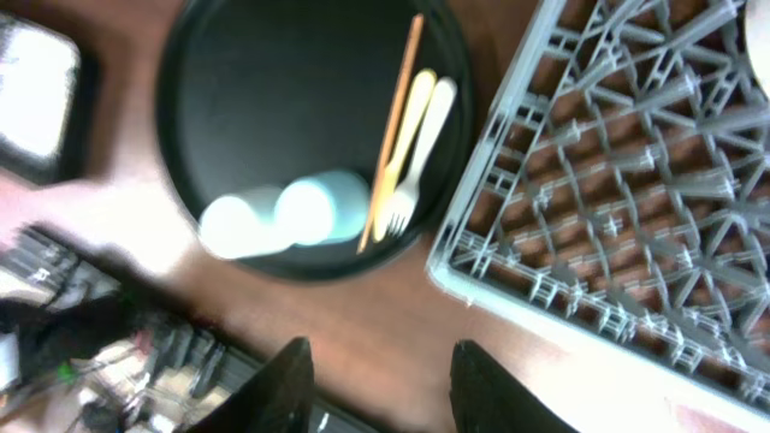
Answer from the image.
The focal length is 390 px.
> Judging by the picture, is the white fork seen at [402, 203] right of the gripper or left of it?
right
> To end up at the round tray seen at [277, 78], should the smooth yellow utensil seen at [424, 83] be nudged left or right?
left
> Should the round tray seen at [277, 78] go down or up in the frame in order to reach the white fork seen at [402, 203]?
down
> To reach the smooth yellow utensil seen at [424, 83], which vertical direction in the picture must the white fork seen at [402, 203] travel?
up
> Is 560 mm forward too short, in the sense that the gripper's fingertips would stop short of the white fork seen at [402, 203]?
no
